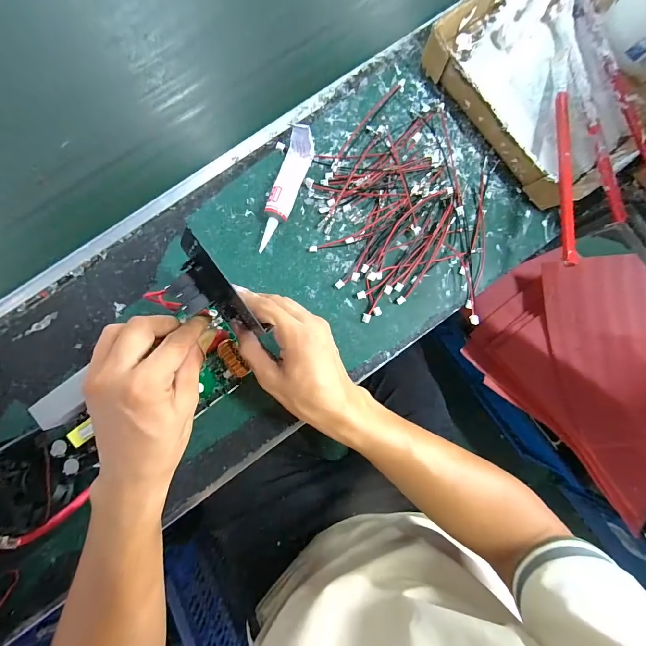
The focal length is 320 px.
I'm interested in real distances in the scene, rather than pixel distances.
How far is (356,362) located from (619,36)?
47.1 centimetres

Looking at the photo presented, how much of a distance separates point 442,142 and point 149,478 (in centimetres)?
42.5

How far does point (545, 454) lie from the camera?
0.89 meters

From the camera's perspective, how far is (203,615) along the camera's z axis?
0.68 metres

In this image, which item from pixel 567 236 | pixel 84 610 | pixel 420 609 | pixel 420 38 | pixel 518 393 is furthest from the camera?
pixel 518 393

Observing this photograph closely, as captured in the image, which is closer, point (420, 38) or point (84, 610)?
point (84, 610)

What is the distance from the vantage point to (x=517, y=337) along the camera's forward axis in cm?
79.4

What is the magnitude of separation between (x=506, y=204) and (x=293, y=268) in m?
0.25

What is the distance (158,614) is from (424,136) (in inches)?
20.75

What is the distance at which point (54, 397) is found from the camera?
279 mm

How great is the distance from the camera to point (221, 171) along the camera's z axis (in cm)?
35.5

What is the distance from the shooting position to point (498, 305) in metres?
0.83

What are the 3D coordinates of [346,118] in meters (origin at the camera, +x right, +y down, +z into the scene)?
(0.027, -0.229, 0.361)

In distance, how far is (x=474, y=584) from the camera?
32.5cm

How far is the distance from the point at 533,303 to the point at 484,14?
64.4 cm

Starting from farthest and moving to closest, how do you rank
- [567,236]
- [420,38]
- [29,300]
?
[420,38] > [29,300] > [567,236]

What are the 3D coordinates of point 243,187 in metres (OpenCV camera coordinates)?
(-0.087, -0.147, 0.353)

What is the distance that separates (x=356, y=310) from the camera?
346 mm

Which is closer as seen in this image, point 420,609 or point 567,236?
point 420,609

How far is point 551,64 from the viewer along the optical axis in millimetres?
372

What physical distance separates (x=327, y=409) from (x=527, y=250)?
286mm

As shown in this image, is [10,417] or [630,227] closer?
[10,417]

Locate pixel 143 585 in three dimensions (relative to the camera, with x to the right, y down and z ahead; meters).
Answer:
(-0.136, 0.199, 0.246)
